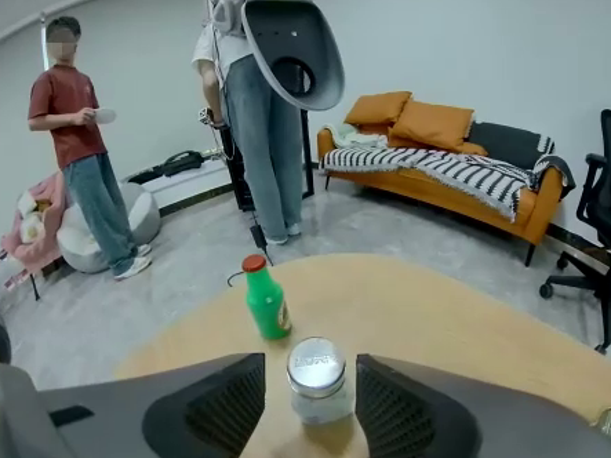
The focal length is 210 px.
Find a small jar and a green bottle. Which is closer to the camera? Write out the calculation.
Small jar: pixel (320, 389), depth ≈ 9.7 cm
Green bottle: pixel (265, 300), depth ≈ 18.0 cm
Depths: 9.7 < 18.0
Closer: small jar
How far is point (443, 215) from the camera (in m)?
1.333
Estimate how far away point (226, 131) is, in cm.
139.9
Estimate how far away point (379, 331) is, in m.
0.203
